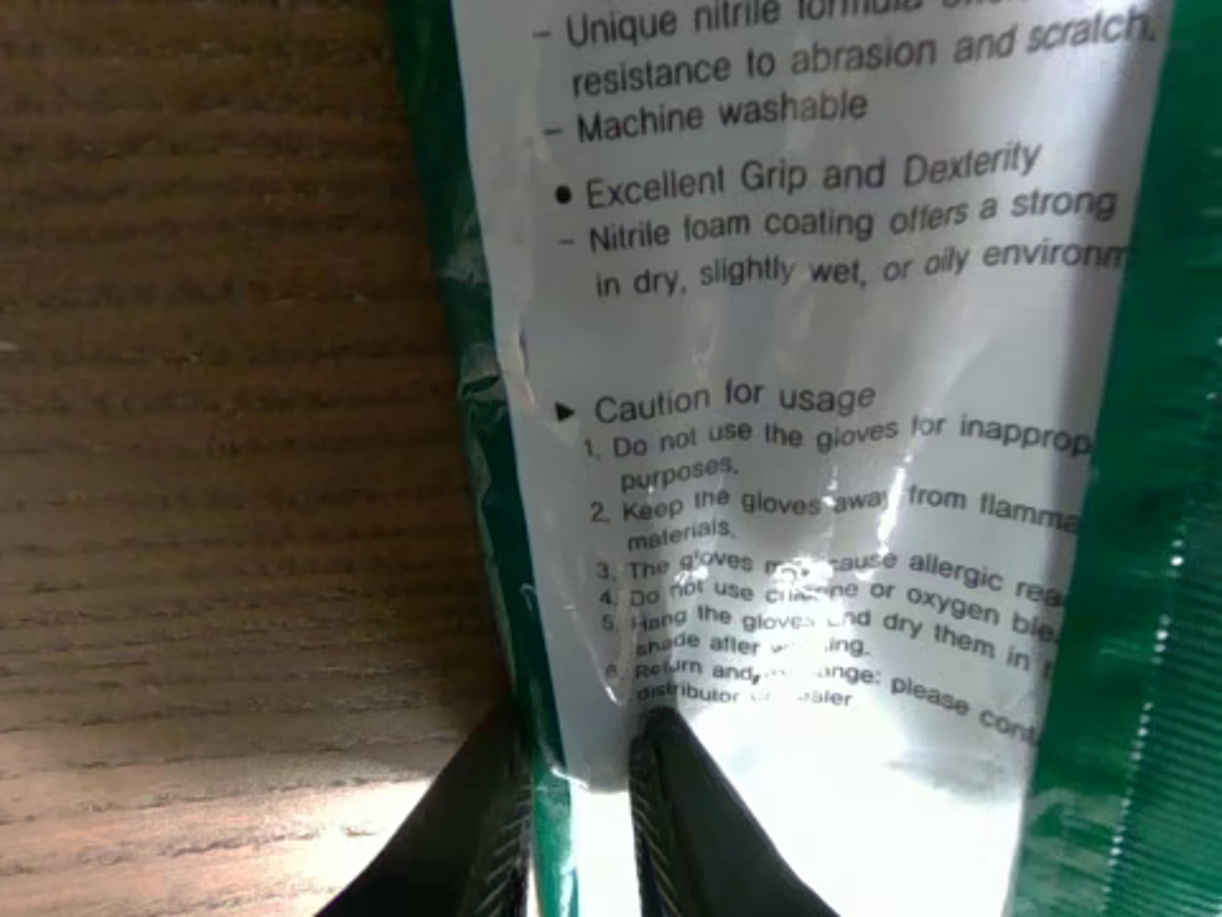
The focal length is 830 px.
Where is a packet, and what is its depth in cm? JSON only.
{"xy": [782, 199], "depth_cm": 7.5}
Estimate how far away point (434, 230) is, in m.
0.073
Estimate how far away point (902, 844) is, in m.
0.108
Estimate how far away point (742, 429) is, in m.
0.083
